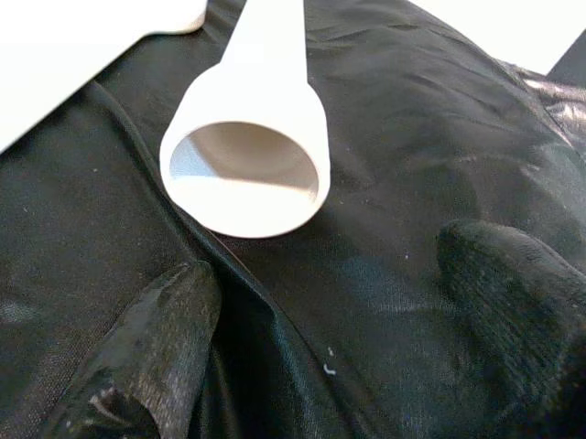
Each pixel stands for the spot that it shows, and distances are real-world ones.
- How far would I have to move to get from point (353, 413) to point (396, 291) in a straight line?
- The straight-line distance between point (353, 413) and point (396, 291) is 1.5 inches.
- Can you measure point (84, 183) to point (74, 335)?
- Point (84, 183) and point (74, 335) are 2.1 inches apart.
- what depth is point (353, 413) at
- Along the camera's viewing axis, point (353, 413) is 3.4 inches out.
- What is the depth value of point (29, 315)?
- Measured from the camera, point (29, 315) is 3.7 inches away.
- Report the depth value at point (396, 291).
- The depth of point (396, 291) is 4.4 inches.
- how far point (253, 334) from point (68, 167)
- The estimated distance from point (68, 167) to point (253, 334) is 3.3 inches.
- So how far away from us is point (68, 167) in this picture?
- The picture puts point (68, 167) at a depth of 4.9 inches.
